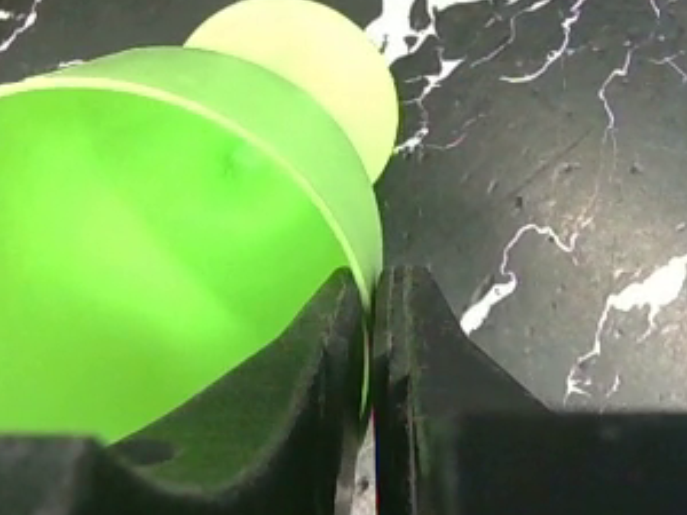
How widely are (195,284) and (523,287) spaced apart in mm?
137

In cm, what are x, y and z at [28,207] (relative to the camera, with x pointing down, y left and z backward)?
(-1.0, 5.9, -17.5)

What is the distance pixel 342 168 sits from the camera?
148 mm

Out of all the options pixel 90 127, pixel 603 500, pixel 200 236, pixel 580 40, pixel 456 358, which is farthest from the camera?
pixel 580 40

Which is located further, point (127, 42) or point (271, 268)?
point (127, 42)

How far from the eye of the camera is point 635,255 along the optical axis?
293mm

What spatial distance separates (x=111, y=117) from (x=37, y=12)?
17.1 cm

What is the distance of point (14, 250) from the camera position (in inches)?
6.85

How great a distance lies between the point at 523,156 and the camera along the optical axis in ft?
0.979

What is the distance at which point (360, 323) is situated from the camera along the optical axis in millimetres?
135

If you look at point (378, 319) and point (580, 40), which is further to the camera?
point (580, 40)

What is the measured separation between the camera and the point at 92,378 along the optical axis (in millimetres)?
181

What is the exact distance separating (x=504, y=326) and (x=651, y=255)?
0.177ft

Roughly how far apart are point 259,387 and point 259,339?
0.102m

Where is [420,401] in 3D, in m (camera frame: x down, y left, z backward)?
(0.014, -0.008, -0.088)

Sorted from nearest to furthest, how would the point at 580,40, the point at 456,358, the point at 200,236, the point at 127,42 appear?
the point at 456,358 < the point at 200,236 < the point at 580,40 < the point at 127,42

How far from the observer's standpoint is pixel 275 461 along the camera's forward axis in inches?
2.96

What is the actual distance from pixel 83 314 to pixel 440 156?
0.152m

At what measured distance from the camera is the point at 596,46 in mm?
293

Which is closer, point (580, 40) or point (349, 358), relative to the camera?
point (349, 358)

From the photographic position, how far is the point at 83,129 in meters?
0.177

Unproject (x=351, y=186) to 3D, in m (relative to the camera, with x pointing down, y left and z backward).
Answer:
(-0.012, -0.002, -0.149)

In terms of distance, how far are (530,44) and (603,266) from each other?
0.258ft
